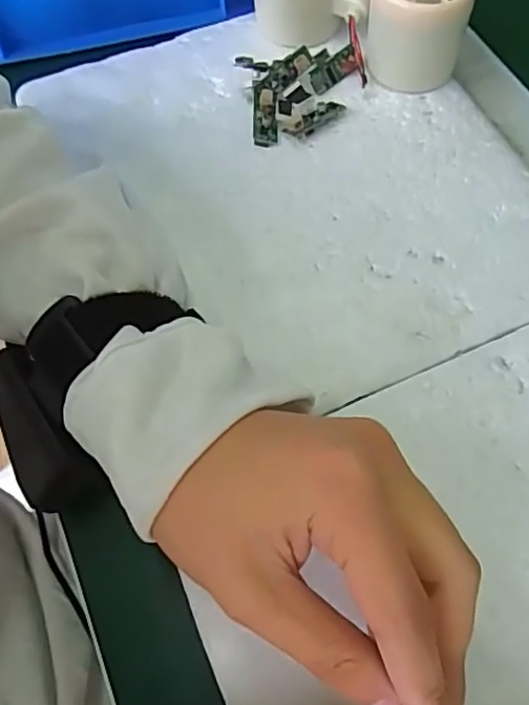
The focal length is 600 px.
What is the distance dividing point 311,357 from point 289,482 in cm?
11.3

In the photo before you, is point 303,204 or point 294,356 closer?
point 294,356

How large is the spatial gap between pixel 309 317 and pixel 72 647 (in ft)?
0.74

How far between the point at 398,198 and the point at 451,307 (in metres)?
0.07

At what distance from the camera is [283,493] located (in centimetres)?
17.8

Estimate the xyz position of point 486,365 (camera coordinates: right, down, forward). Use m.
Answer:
(0.107, 0.006, 0.276)

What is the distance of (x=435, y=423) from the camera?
26.8 cm

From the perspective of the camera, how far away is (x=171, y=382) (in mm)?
214

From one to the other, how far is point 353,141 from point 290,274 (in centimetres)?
9.7

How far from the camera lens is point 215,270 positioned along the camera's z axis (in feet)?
1.01

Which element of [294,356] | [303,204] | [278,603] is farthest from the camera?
[303,204]

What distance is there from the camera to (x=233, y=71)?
36.2 centimetres

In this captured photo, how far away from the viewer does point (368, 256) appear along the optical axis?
305 mm

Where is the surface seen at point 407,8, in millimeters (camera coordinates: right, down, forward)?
(78, -183, 310)

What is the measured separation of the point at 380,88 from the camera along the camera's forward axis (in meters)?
0.35

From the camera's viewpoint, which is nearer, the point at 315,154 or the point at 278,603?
the point at 278,603

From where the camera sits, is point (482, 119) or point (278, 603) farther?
point (482, 119)

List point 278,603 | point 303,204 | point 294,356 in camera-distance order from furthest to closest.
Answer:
point 303,204 → point 294,356 → point 278,603

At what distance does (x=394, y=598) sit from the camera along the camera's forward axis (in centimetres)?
16.8

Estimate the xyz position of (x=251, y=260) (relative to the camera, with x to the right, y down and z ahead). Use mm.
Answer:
(-5, -48, 308)

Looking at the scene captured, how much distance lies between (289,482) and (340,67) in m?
0.28

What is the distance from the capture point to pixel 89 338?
234 millimetres

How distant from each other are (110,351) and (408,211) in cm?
18.2
